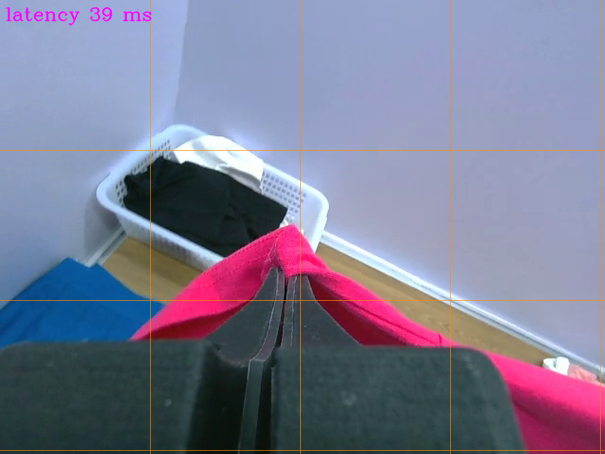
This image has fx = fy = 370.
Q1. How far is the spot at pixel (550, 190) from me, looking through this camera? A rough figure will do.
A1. 64 cm

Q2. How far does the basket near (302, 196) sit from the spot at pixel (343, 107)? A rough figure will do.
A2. 19 cm

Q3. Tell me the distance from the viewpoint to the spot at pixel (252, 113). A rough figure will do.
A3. 69 cm

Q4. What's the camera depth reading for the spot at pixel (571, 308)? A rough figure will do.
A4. 81 cm

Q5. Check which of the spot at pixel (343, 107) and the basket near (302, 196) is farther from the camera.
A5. the basket near (302, 196)

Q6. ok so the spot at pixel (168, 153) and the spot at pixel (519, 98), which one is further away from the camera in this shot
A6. the spot at pixel (168, 153)

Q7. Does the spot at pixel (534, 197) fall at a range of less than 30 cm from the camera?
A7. no

